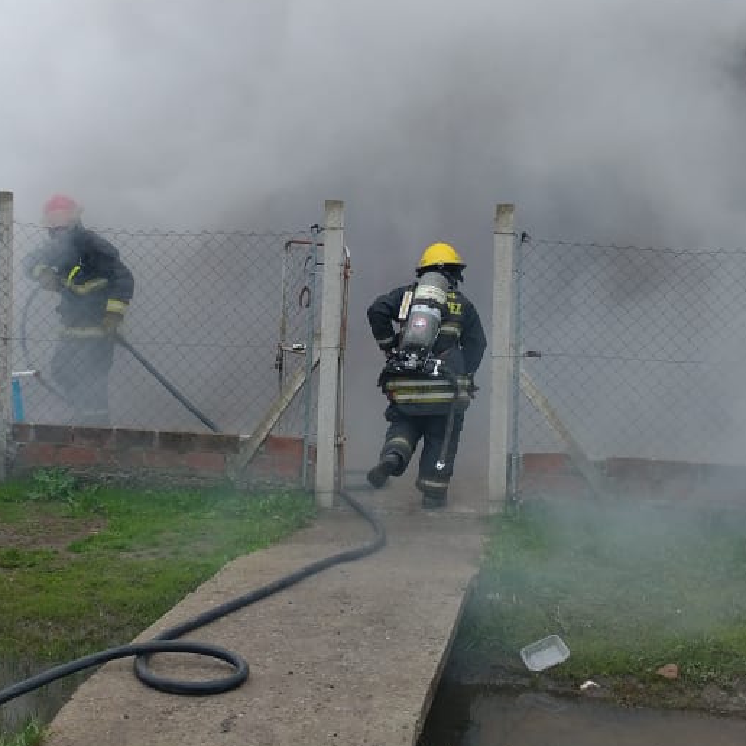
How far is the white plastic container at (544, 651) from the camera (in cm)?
412.5
